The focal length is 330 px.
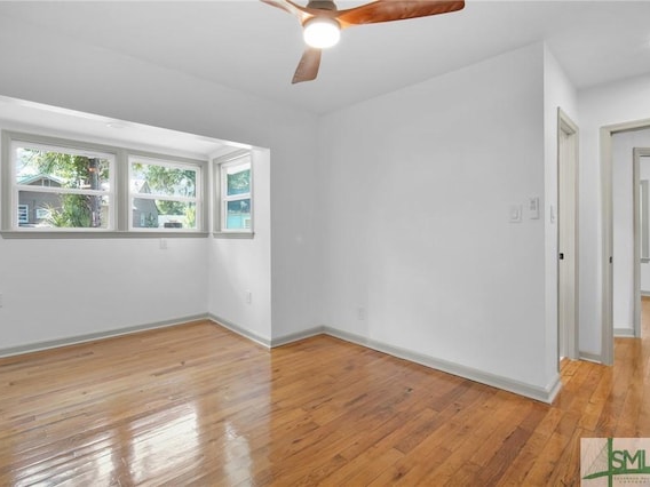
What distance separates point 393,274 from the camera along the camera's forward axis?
3.23 metres

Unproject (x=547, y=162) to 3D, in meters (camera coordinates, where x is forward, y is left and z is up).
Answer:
(2.32, -1.59, 0.57)

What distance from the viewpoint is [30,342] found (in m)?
3.46

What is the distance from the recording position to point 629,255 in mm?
3572

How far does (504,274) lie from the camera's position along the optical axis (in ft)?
8.09

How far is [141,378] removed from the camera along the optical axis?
2793mm

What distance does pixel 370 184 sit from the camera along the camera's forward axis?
3.41 meters

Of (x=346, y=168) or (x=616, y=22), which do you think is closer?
(x=616, y=22)

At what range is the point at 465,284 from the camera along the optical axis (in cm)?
268

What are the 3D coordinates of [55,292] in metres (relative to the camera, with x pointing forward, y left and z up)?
(3.62, 2.90, -0.52)

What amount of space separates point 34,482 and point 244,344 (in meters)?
2.06

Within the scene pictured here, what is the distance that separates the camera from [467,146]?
2661 millimetres

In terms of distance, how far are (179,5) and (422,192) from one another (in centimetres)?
223

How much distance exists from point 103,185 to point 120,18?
8.09 feet

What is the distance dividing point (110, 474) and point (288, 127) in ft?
10.5

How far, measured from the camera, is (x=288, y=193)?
12.0 ft

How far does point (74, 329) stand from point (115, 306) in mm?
431

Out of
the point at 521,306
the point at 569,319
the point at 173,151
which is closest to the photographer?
the point at 521,306

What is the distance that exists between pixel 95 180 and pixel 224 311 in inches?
86.9

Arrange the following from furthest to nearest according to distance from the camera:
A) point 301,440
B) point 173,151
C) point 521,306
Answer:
point 173,151 → point 521,306 → point 301,440

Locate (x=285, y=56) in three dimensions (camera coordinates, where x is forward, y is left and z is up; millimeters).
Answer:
(2574, 304, 1452)

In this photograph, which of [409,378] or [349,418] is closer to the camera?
[349,418]

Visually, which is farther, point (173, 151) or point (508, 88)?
point (173, 151)
